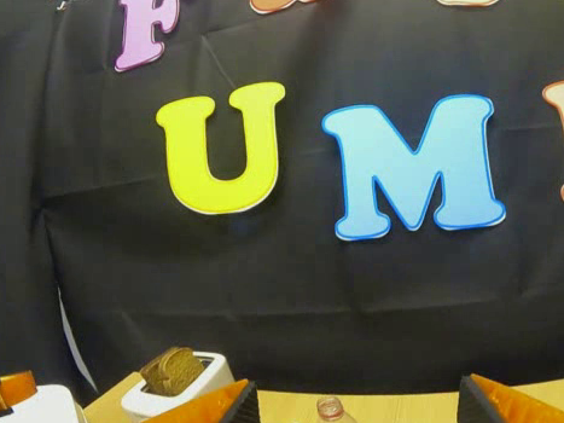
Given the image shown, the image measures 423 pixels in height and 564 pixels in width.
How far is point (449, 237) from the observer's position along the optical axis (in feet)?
2.511

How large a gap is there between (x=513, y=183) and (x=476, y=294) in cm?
28.5

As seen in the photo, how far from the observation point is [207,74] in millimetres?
922

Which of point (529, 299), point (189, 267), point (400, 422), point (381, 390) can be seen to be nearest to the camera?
point (400, 422)

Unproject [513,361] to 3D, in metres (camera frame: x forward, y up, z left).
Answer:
(0.705, -0.389, -0.505)

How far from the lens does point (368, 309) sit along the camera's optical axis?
83.2 centimetres

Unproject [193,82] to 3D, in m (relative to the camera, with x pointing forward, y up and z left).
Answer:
(0.929, 0.364, 0.234)

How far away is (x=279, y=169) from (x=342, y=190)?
0.519ft

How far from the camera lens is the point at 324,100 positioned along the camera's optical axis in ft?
2.833

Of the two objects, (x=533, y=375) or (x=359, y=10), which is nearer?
(x=533, y=375)

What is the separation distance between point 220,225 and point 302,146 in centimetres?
29.2

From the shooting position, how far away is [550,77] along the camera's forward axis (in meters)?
0.673

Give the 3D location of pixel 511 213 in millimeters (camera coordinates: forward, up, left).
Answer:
(716, -2, -474)

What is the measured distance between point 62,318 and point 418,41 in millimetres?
1294

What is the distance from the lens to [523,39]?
0.691m

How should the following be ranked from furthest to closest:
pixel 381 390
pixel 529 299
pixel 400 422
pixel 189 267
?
pixel 189 267
pixel 381 390
pixel 529 299
pixel 400 422

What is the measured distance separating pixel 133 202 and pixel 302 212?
0.446m

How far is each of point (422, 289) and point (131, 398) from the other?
0.633 m

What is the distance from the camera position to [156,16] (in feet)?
3.016

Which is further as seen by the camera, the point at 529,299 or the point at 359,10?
the point at 359,10

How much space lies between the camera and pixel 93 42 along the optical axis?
3.076 ft

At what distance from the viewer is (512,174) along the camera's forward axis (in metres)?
0.714
